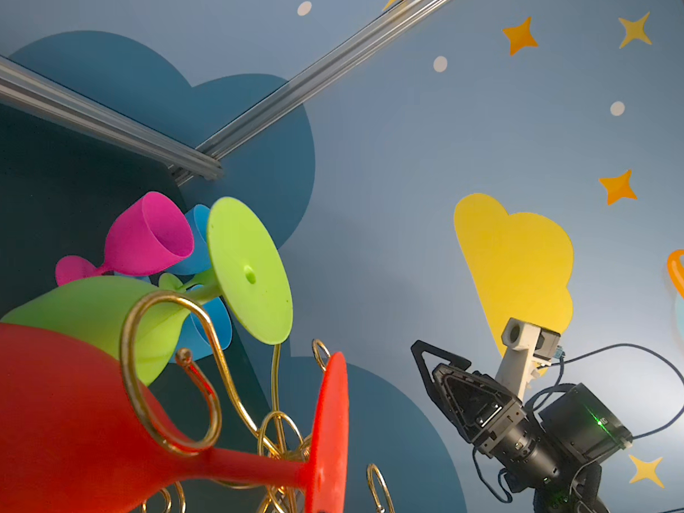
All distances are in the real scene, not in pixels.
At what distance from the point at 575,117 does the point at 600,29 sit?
126mm

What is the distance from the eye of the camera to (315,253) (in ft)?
2.78

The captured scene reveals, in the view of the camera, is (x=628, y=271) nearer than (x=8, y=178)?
No

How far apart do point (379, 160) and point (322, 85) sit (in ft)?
0.60

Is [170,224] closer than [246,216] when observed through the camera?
No

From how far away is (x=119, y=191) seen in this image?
647 mm

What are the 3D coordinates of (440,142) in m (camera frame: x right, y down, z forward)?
(0.182, -0.194, 0.791)

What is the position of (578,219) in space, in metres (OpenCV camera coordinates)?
(0.420, -0.053, 0.749)

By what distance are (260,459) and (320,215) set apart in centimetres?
75.2

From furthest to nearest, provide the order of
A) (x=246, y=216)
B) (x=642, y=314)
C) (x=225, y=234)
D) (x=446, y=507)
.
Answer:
(x=446, y=507) > (x=642, y=314) > (x=246, y=216) > (x=225, y=234)

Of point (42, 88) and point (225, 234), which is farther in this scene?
point (42, 88)

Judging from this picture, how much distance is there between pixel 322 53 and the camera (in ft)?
2.61

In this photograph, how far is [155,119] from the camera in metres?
0.71

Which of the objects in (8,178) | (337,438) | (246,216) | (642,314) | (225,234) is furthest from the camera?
(642,314)

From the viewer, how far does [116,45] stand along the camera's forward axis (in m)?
0.54

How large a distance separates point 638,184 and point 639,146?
0.191 ft

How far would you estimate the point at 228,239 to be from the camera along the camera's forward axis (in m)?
0.18

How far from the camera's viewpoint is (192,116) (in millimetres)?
764

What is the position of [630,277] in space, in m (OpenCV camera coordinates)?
(0.508, 0.043, 0.736)

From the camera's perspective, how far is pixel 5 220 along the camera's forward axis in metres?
0.43

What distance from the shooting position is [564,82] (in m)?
0.75

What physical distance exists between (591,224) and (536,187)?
11.2 centimetres

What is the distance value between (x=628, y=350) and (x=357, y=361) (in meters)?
0.50
